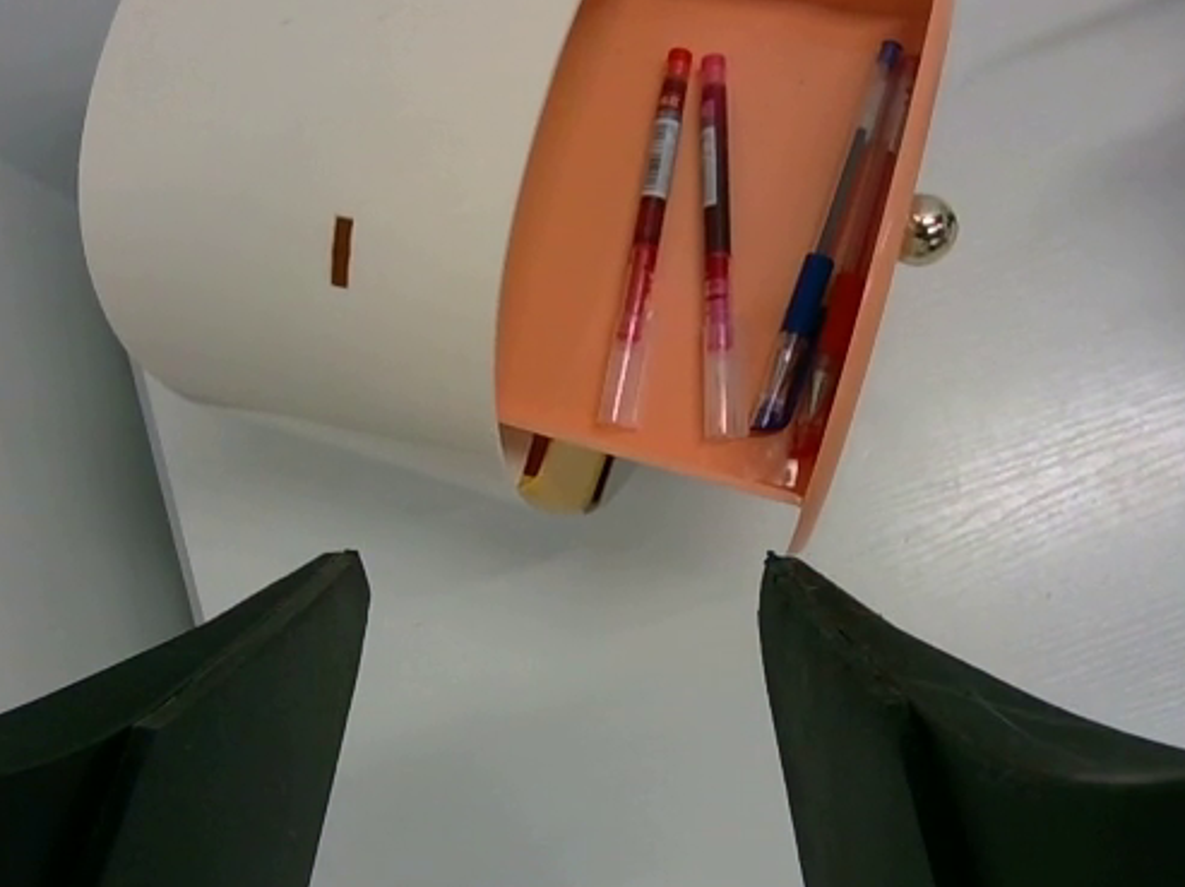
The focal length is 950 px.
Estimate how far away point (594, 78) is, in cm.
35.1
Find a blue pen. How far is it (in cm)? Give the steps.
Location: (808, 301)
Opposite edges: (767, 430), (893, 42)
Size in the image = sqrt((893 - 767)^2 + (430 - 42)^2) = 408 px
Actual size ≈ 14.8 cm
Distance = focal length * actual size / size in the image = 950 * 14.8 / 408 = 34.5 cm
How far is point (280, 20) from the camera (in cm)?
30.4
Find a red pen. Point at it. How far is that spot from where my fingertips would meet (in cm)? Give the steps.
Where the fingertips would meet: pixel (552, 575), depth ≈ 14.9 cm
Red pen: pixel (856, 229), depth ≈ 32.7 cm
Ahead = object depth - fingertip depth = 32.7 - 14.9 = 17.8 cm
Right of the fingertips ≈ 9.8 cm
Down from the fingertips ≈ -9.8 cm
Distance = sqrt(ahead^2 + right^2 + down^2) = sqrt(17.8^2 + 9.8^2 + (-9.8)^2) = 22.6 cm
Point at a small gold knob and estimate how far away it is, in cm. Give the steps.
Location: (931, 234)
Opposite edges: (924, 262), (940, 197)
Size in the image = sqrt((940 - 924)^2 + (262 - 197)^2) = 67 px
Actual size ≈ 2.1 cm
Distance = focal length * actual size / size in the image = 950 * 2.1 / 67 = 29.8 cm
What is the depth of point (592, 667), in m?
0.503
